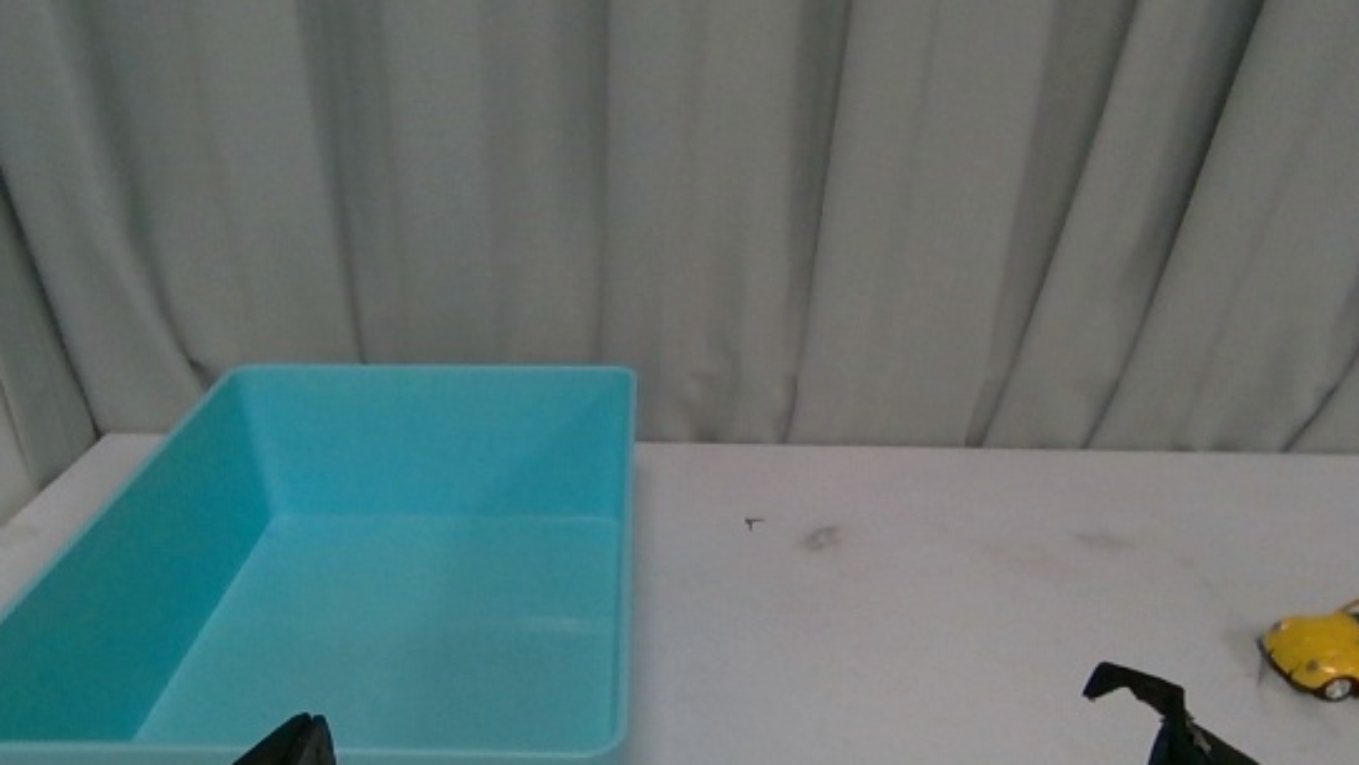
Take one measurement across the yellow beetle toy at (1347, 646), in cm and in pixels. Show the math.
Real size ≈ 4.4 cm
Edges: (1345, 604), (1350, 695)
Size in the image = √((1350 - 1345)² + (695 - 604)²) = 91 px
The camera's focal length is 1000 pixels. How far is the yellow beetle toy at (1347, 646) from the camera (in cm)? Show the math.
Distance from the camera = focal length × real size / size in the image = 1000 × 4.4 / 91 = 48.4 cm
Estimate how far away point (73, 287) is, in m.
0.618
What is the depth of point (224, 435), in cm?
57.3
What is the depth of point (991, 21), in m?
0.545
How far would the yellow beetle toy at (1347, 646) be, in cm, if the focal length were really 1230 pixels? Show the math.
Distance from the camera = focal length × real size / size in the image = 1230 × 4.4 / 91 = 59.5 cm
